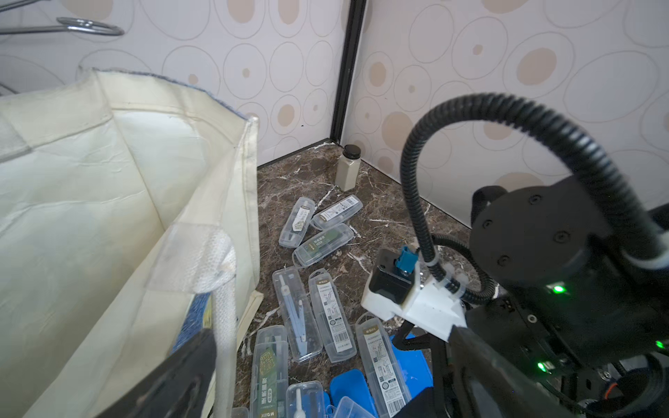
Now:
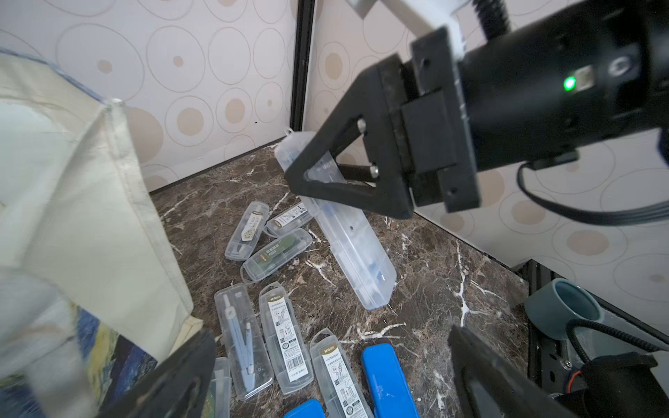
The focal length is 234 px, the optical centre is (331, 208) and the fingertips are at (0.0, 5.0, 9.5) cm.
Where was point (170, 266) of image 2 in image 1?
[254, 243]
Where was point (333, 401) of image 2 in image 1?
[372, 375]
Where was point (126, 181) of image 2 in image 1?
[245, 175]
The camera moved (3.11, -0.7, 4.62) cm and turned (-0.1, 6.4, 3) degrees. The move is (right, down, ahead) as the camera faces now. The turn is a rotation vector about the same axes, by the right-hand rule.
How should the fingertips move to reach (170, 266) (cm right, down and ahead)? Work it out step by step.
In image 1: (254, 243)
Lens distortion: small
With the camera's turn undone = (254, 243) rotated by (0.1, -6.4, -3) degrees = (226, 249)
Parallax in x = 226 − 170 = 56 px
Pixels from centre = 226 − 331 = -105 px
Depth = (focal length × move right − pixels from centre × move ahead) / parallax = (234 × 3.11 − (-105) × 4.62) / 56 = (727.74 − (-485.1)) / 56 = 1212.84 / 56 = 21.7 cm
Right of the camera ≈ -15.0 cm
Down from the camera ≈ 5.1 cm
Offset = (right, down, depth) − fingertips = (-15.0, 5.1, 21.7) − (0.0, 5.0, 9.5) = (-15.0, 0.1, 12.2) cm
Between the fingers? no
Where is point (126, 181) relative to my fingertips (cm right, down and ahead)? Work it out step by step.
In image 1: (245, 175)
Lens distortion: small
With the camera's turn undone = (245, 175) rotated by (0.1, -6.4, -3) degrees = (212, 178)
Parallax in x = 212 − 126 = 86 px
Pixels from centre = 212 − 331 = -119 px
Depth = (focal length × move right − pixels from centre × move ahead) / parallax = (234 × 3.11 − (-119) × 4.62) / 86 = (727.74 − (-549.78)) / 86 = 1277.52 / 86 = 14.9 cm
Right of the camera = (x − centre x) × depth / focal length = (126 − 331) × 14.9 / 234 = -13.1 cm
Down from the camera = (y − centre y) × depth / focal length = (181 − 208) × 14.9 / 234 = -1.7 cm
Offset = (right, down, depth) − fingertips = (-13.1, -1.7, 14.9) − (0.0, 5.0, 9.5) = (-13.1, -6.7, 5.4) cm
Between the fingers? no
